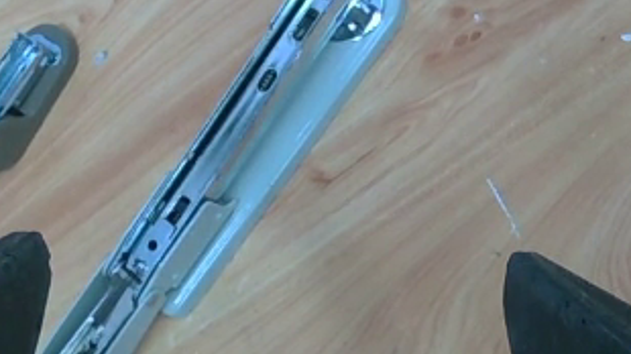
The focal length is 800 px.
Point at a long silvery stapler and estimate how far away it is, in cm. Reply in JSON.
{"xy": [332, 27], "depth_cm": 29.0}
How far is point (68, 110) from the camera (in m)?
0.34
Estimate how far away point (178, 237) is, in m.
0.28
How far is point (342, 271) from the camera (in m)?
0.29
